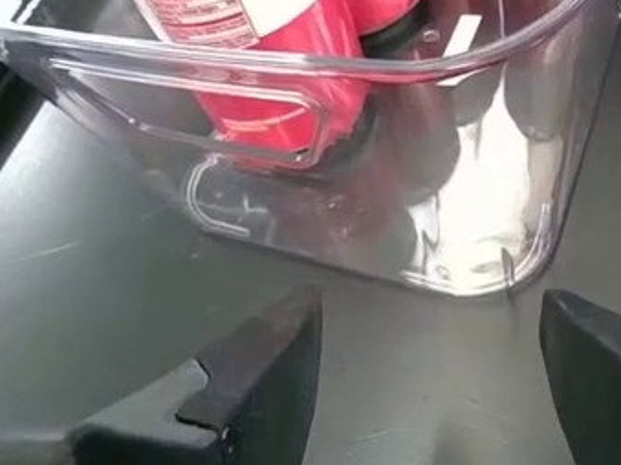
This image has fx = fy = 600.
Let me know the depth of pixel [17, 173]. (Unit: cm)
About 30 cm
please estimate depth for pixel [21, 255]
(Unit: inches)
About 10 in
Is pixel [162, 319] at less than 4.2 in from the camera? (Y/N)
N
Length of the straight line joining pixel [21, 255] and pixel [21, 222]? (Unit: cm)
About 2 cm
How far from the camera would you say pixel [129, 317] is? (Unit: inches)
About 9 in
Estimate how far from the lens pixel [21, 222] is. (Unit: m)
About 0.27 m
